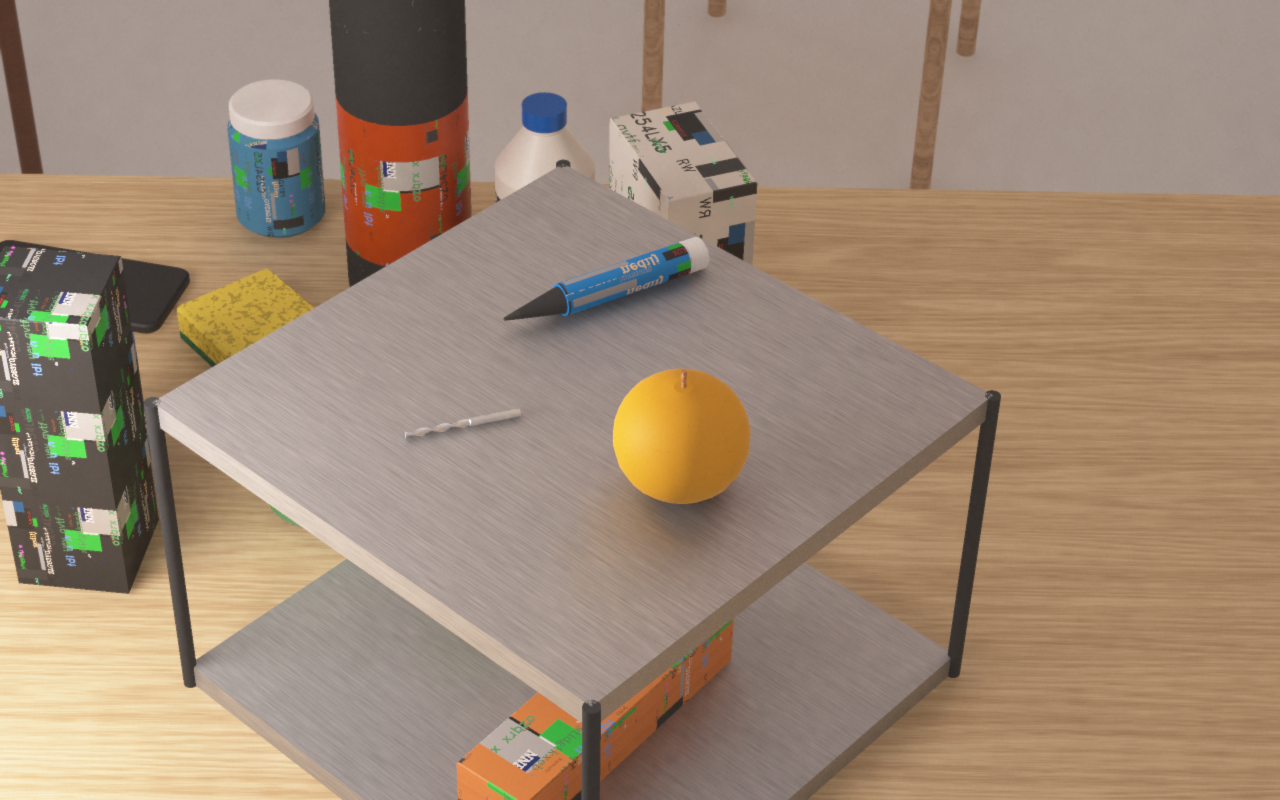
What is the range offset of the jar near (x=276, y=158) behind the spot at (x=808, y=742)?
0.34 m
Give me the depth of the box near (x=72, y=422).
1.37 m
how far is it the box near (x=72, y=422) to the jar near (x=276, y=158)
0.37 m
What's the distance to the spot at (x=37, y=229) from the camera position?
1.75 m
